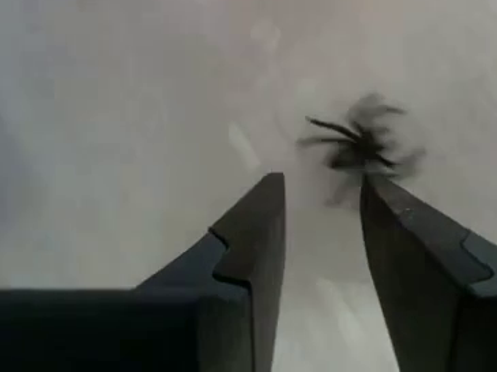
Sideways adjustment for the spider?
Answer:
Right by 0.4 inches.
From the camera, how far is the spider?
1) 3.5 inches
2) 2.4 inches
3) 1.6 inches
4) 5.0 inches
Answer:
4) 5.0 inches
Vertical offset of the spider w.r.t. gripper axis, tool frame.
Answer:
Up by 0.2 inches.
